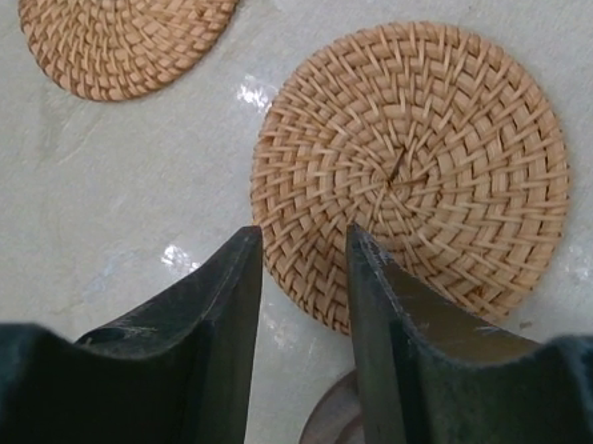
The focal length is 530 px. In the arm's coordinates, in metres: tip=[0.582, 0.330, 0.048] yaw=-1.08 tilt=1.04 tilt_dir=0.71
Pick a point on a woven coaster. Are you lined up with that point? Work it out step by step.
Woven coaster: pixel (409, 132)
Where the gripper would land if lowered straight down: (322, 238)
Error right in the image ≈ 0.028 m
Error up in the image ≈ 0.031 m
Image right, in the arm's axes = (cos(yaw), sin(yaw)) = (cos(-1.08), sin(-1.08)) = (0.471, -0.882)
Image up, in the arm's axes = (-sin(yaw), cos(yaw)) = (0.882, 0.471)
Move = error right × image right + error up × image up = 0.028 × (0.471, -0.882) + 0.031 × (0.882, 0.471) = (0.041, -0.010) m
Target = tip + move = (0.582, 0.330) + (0.041, -0.010) = (0.623, 0.320) m
Distance to move = √(0.041² + (-0.010)²) = 0.042 m
Lined up (within 0.02 m)? 0.042 ≥ 0.02, so no
